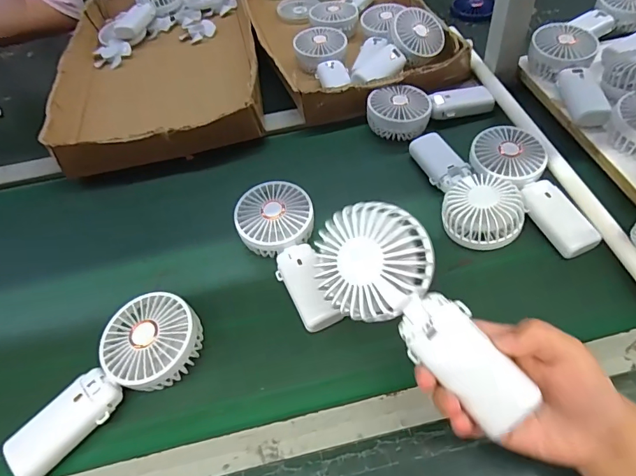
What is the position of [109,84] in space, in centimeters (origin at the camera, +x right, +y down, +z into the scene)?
(-35.3, -26.2, 74.9)

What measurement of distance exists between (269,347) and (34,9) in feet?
3.068

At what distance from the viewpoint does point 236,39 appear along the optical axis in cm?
79.3

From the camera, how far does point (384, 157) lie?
595mm

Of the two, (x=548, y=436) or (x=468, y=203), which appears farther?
(x=468, y=203)

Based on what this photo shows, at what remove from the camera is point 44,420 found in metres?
0.395

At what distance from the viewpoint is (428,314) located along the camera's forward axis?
296mm

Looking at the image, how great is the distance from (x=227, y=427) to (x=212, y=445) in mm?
26

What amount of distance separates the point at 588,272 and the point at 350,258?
1.009 feet

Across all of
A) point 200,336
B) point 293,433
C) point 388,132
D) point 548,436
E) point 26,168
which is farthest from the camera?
point 26,168

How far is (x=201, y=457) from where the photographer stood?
385mm

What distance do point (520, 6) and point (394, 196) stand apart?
0.981 ft

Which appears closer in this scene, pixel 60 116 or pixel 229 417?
pixel 229 417

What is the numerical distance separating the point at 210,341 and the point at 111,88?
0.521m

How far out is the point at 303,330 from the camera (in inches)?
17.28

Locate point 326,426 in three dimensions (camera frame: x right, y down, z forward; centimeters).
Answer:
(0.8, 16.6, 38.8)

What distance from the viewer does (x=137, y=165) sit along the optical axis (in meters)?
0.599

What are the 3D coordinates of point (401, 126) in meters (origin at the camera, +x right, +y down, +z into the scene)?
(0.113, -0.150, 0.571)

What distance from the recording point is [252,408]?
0.419 metres

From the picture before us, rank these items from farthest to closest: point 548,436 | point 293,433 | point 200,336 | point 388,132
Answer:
point 388,132
point 200,336
point 293,433
point 548,436

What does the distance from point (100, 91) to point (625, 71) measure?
780 millimetres

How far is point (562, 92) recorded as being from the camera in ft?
1.810

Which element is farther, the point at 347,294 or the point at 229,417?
the point at 229,417
